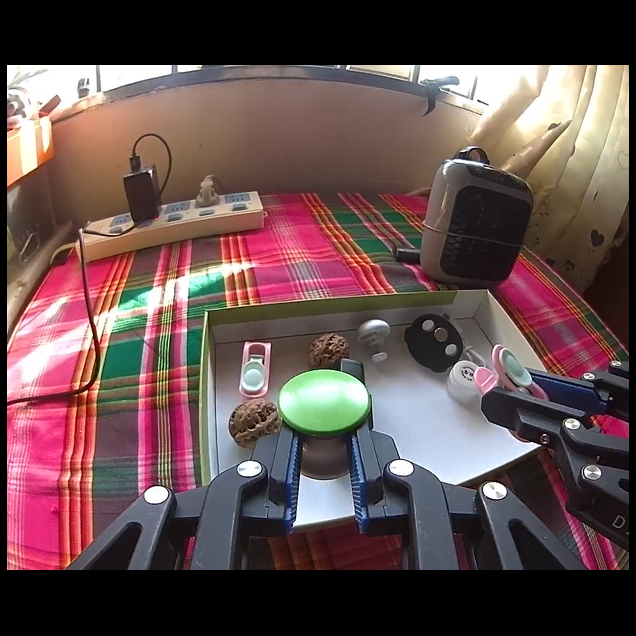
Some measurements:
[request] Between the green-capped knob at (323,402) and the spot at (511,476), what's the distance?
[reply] Approximately 16.3 cm.
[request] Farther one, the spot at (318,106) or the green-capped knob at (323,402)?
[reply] The spot at (318,106).
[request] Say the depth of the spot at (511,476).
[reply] Approximately 16.0 cm.
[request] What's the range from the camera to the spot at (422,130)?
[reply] Approximately 47.3 cm.
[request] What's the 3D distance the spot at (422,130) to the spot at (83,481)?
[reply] Approximately 66.6 cm.
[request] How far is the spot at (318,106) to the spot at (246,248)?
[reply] Approximately 29.9 cm.
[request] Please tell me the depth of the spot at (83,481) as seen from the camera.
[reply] Approximately 13.4 cm.
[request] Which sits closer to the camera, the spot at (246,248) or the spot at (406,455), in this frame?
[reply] The spot at (406,455).
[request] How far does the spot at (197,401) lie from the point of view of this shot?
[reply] Approximately 19.1 cm.
